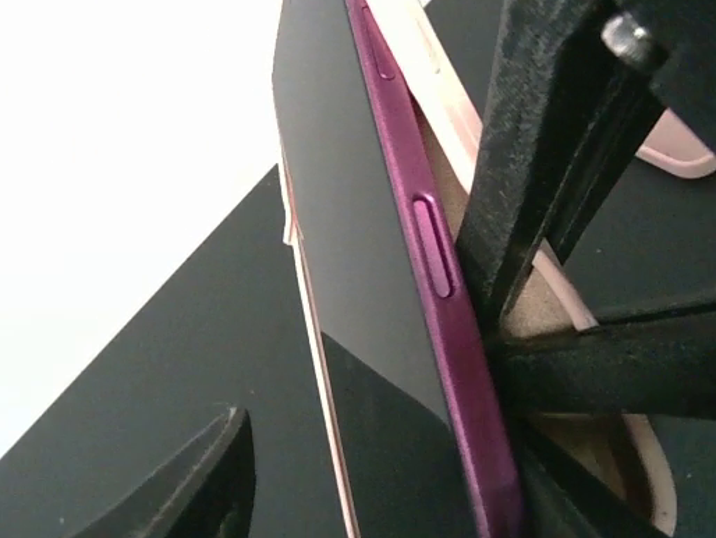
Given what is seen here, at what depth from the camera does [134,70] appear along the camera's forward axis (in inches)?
19.71

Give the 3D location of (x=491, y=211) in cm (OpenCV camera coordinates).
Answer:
(1.9, -0.8, 7.8)

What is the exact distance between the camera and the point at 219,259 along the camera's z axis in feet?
1.82

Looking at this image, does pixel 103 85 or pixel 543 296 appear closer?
pixel 543 296

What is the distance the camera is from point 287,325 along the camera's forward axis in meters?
0.42

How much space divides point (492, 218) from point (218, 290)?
1.544 feet

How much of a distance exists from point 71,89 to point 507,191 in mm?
522

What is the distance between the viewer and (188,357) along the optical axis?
1.615ft

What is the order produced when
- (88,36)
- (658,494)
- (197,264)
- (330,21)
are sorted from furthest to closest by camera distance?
(197,264)
(88,36)
(330,21)
(658,494)

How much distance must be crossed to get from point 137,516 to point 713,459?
0.22 metres

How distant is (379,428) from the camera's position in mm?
113

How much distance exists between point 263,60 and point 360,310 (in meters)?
0.48

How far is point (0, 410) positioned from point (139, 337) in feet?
0.62

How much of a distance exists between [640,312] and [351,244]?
60mm

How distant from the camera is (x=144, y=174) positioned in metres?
0.55

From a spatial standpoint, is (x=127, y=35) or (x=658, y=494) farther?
(x=127, y=35)

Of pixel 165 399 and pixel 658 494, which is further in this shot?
pixel 165 399

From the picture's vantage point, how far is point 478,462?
7.8 cm

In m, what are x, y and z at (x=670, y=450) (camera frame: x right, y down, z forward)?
(0.125, 0.073, 0.217)

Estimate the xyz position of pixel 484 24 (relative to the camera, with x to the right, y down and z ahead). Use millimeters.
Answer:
(112, -218, 480)

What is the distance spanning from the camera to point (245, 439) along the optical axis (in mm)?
87

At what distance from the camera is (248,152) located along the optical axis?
580mm

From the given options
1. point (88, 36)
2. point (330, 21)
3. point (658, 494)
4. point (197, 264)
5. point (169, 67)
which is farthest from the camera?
point (197, 264)
